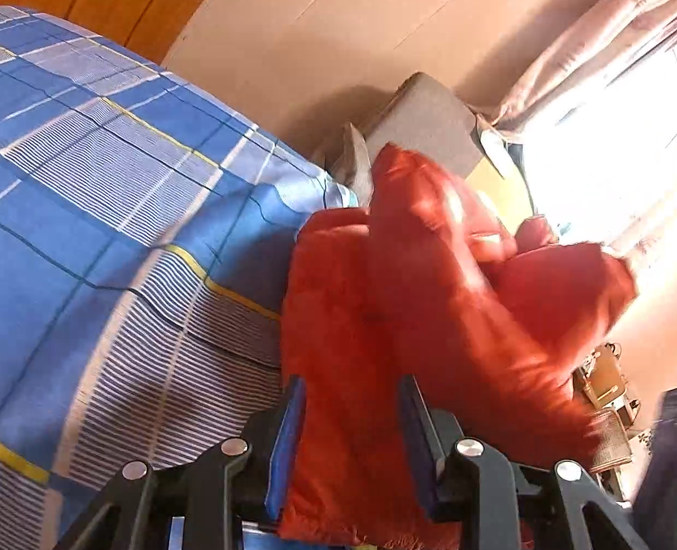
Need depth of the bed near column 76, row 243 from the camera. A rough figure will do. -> 0.16m
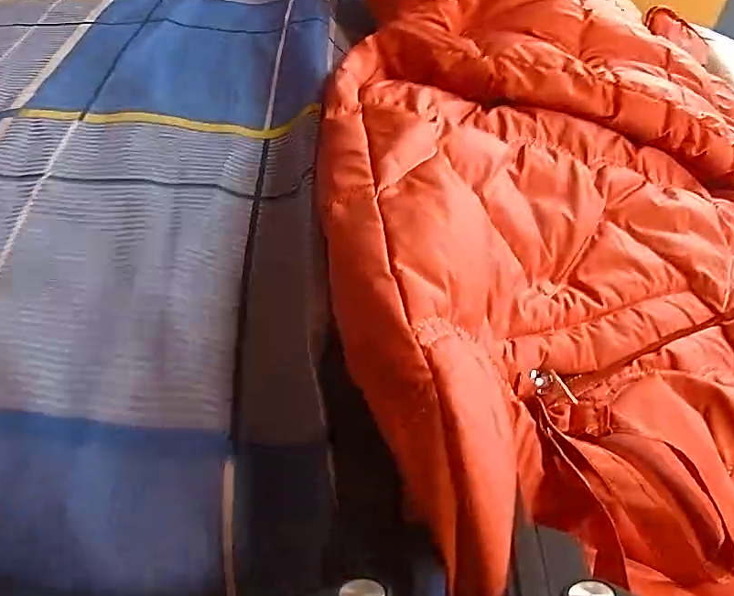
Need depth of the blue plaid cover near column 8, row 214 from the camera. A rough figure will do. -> 0.18m
